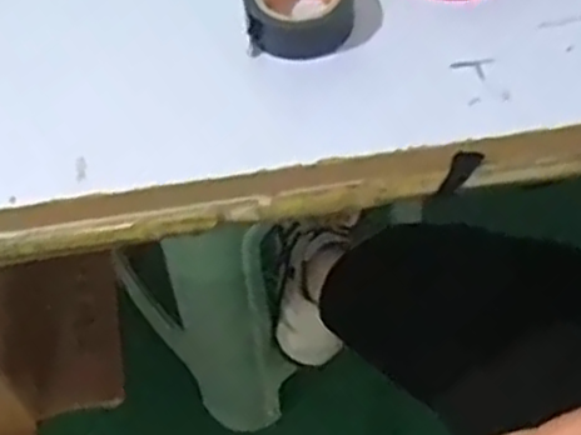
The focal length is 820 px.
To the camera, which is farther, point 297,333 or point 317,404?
point 317,404

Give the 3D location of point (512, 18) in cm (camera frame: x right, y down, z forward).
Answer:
(9.6, -8.6, 35.2)

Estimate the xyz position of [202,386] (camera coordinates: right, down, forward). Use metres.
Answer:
(-0.108, 0.208, 1.019)

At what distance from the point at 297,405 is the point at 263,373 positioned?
0.059 metres

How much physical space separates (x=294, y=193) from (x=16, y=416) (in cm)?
84.9

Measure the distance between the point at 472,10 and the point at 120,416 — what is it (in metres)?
0.838

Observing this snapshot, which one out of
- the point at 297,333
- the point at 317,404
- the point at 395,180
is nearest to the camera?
the point at 395,180

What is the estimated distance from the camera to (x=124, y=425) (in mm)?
1054

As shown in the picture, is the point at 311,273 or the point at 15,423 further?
the point at 15,423

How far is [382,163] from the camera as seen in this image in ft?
1.042

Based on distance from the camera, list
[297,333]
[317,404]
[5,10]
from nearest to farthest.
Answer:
1. [5,10]
2. [297,333]
3. [317,404]

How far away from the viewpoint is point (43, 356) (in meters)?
1.108

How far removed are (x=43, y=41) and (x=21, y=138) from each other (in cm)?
5.9

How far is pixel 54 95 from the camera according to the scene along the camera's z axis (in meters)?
0.491

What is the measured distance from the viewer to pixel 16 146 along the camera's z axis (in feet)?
1.603

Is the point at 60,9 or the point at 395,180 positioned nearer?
the point at 395,180

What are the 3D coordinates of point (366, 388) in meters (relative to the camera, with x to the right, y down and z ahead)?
(0.091, 0.204, 0.993)

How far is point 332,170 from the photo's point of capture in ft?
1.046

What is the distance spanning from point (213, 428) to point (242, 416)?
0.042m

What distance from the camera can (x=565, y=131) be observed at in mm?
322

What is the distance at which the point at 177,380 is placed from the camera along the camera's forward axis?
1054 mm

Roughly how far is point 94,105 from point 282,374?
585 millimetres

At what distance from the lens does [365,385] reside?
3.259 ft
